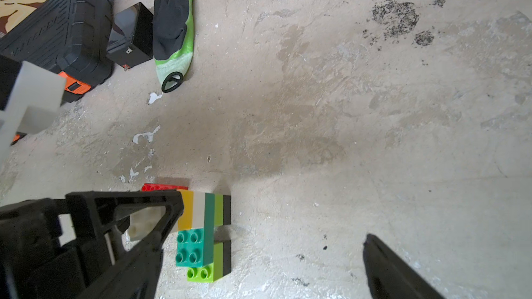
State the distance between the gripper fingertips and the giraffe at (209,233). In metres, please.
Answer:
0.152 m
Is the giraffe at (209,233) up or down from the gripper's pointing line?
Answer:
down
